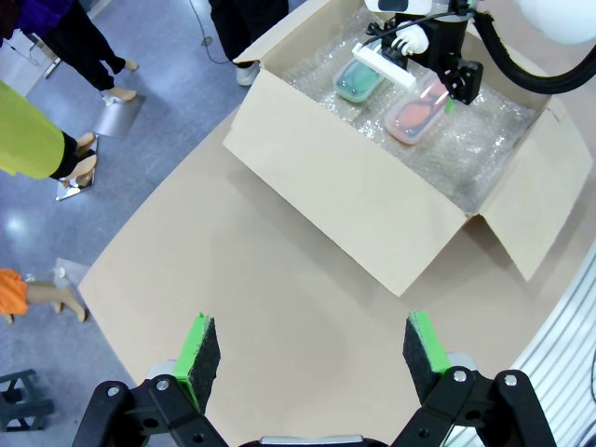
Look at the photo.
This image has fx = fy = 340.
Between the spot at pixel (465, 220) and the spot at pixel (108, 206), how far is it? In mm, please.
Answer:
About 1794 mm
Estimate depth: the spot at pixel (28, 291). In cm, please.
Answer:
About 124.9 cm
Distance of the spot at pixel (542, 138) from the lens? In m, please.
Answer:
About 0.354 m
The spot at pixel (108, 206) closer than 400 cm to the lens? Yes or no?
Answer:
Yes
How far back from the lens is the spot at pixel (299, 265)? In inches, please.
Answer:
About 18.5 in
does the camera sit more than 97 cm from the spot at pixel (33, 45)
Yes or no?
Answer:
Yes
